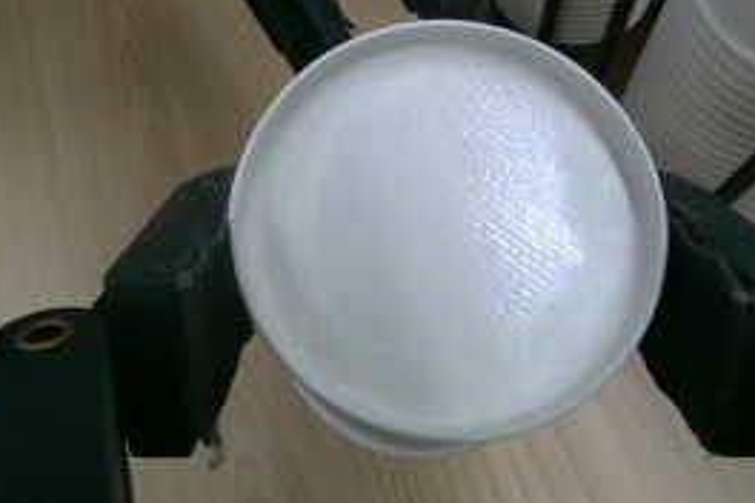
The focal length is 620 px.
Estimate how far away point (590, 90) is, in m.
0.085
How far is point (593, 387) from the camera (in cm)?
7.4
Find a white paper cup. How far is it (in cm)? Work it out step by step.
Pixel: (447, 215)
Endpoints: (328, 53), (566, 410)
Size in the image = sqrt((566 - 328)^2 + (410 - 53)^2) = 429 px
Real size: about 5.6 cm
Distance = focal length * real size / size in the image = 620 * 5.6 / 429 = 8.1 cm
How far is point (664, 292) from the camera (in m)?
0.086
